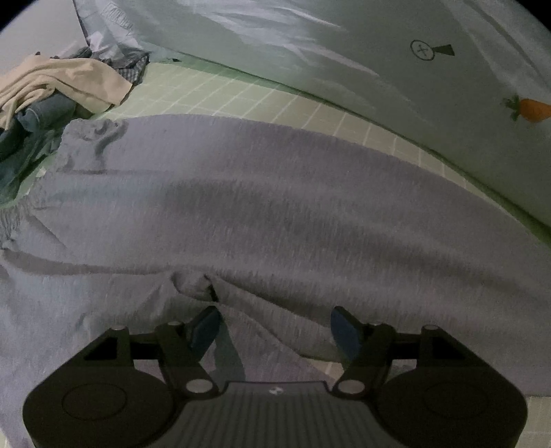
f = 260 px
[request] I need the actual distance from the surface at [103, 134] to the surface at [71, 135], not the on-screen one. (in inches) Number only.
[reply] 3
[request] Please tell me the depth of the surface at [149, 221] as seen from the camera. (in inches) Number only.
[reply] 8
[request] Which one is more distant from the lens: the surface at [71, 135] or the surface at [228, 350]?
[reply] surface at [71, 135]
[request] Please tell me the depth of the surface at [71, 173] as seen from the camera. (in inches) Number only.
[reply] 9
[request] How big is the depth gap between the surface at [103, 134] and the surface at [89, 351]? (in inches) Number only.
[reply] 8
[request] what depth is the surface at [451, 386] at
(in inches) Number only.
[reply] 2
[request] In the actual world, the surface at [89, 351] is how far from the surface at [451, 386]? (in inches) Number only.
[reply] 4
[request] Could you work out the distance between the surface at [228, 350] and the surface at [71, 173]? (in inches) Number only.
[reply] 11
